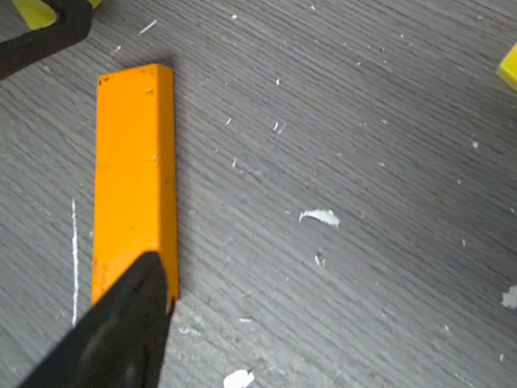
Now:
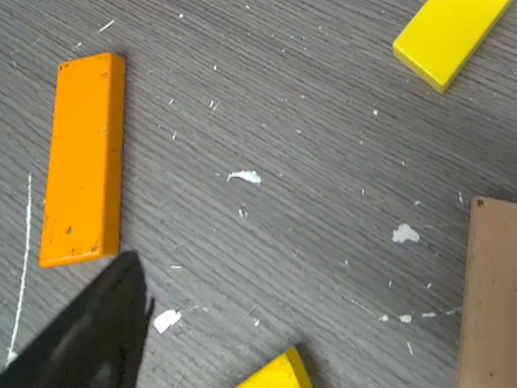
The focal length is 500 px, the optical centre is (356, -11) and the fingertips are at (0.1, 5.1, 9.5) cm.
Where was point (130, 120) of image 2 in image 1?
[183, 143]
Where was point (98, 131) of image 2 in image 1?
[148, 160]
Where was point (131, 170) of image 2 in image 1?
[187, 202]
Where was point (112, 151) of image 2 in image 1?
[164, 183]
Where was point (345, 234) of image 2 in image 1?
[443, 294]
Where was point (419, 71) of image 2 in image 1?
out of view
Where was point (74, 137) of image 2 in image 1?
[121, 166]
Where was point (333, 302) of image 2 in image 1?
[432, 375]
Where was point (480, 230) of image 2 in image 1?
out of view
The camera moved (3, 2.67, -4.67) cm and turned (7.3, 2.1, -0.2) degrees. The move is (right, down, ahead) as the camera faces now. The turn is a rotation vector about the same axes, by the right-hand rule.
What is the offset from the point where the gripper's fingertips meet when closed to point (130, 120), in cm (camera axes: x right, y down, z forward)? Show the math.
Match in image 1: (183, 143)
Lens distortion: small
Without the rotation = (183, 143) rotated by (-7.3, -2.1, 0.2) degrees = (152, 218)
Disparity in y = 218 − 120 = 98 px
Pixels from centre = 218 − (-11) = 229 px
Depth = (focal length × move down − pixels from centre × move ahead) / disparity = (500 × 2.67 − 229 × (-4.67)) / 98 = (1335 − (-1069.43)) / 98 = 2404.43 / 98 = 24.5 cm
Right of the camera ≈ -11.1 cm
Down from the camera ≈ 6.0 cm
Offset = (right, down, depth) − fingertips = (-11.1, 6.0, 24.5) − (0.1, 5.1, 9.5) = (-11.2, 0.9, 15.0) cm
Would the fingertips close on that exact spot? no
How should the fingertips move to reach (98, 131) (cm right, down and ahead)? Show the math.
Match in image 1: (148, 160)
Lens distortion: small
Without the rotation = (148, 160) rotated by (-7.3, -2.1, 0.2) degrees = (113, 238)
Disparity in y = 238 − 131 = 107 px
Pixels from centre = 238 − (-11) = 249 px
Depth = (focal length × move down − pixels from centre × move ahead) / disparity = (500 × 2.67 − 249 × (-4.67)) / 107 = (1335 − (-1162.83)) / 107 = 2497.83 / 107 = 23.3 cm
Right of the camera ≈ -11.9 cm
Down from the camera ≈ 6.2 cm
Offset = (right, down, depth) − fingertips = (-11.9, 6.2, 23.3) − (0.1, 5.1, 9.5) = (-12.0, 1.1, 13.8) cm
Would the fingertips close on that exact spot? no
